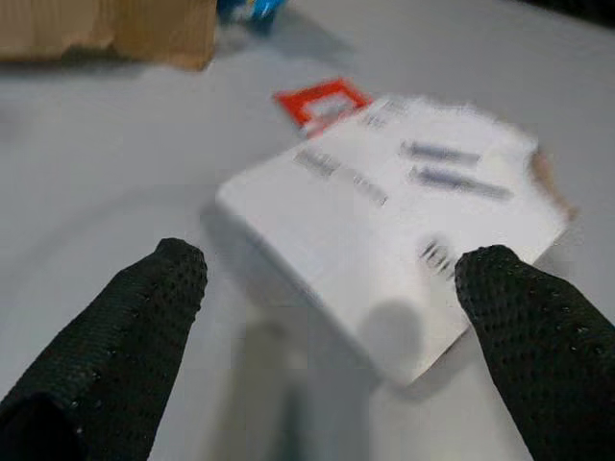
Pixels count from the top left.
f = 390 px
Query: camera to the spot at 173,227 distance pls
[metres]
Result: 0.153
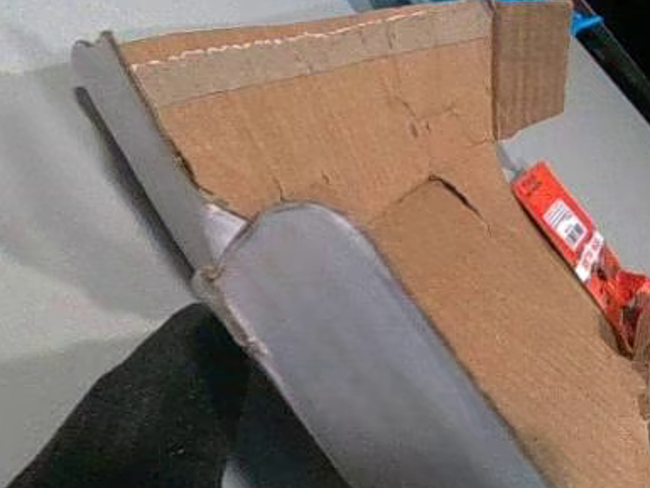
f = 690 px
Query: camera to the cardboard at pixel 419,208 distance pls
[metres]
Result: 0.191
